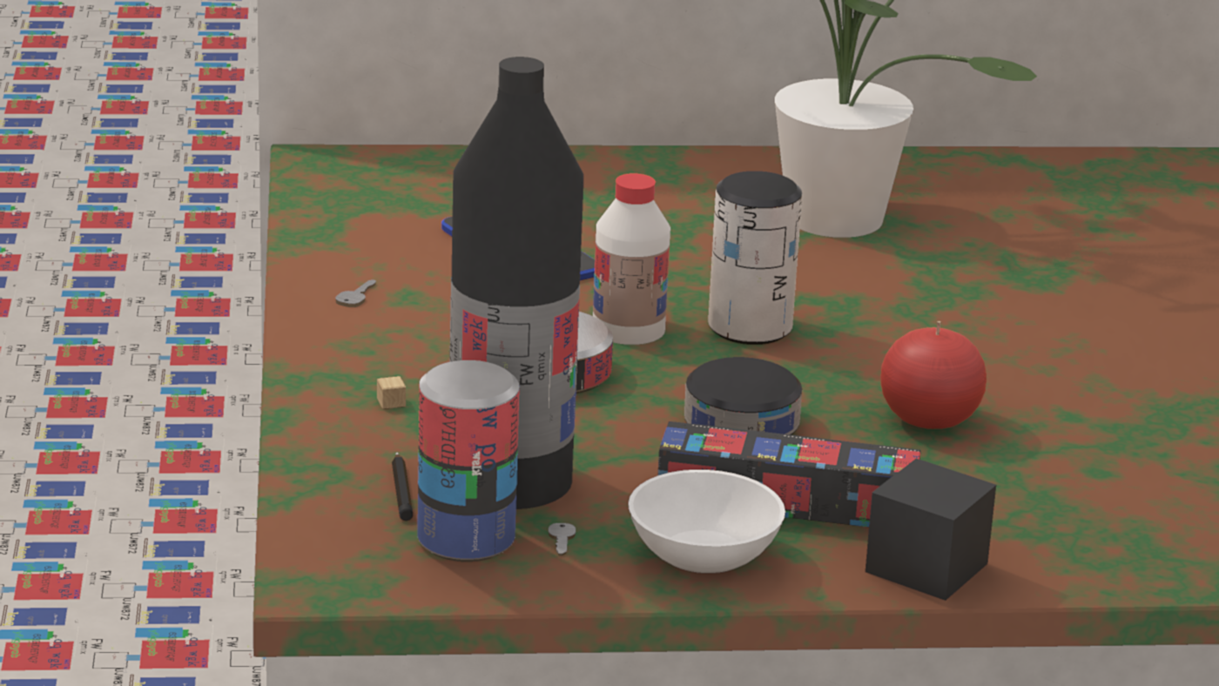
In this photo, of the bowl at x=705, y=519 and the key at x=354, y=296, the more distant one is the key.
The camera sees the pencil at x=402, y=488 at a depth of 6.7 feet.
Between pixel x=796, y=105 and pixel x=425, y=388, the greater distance from the camera belongs to pixel x=796, y=105.
The bottle at x=632, y=264 is at a depth of 7.4 feet.
Relative to the camera, pixel x=717, y=368 sits at a depth of 7.2 feet.
The estimated depth of pixel x=198, y=514 from the camera is 12.2 feet.
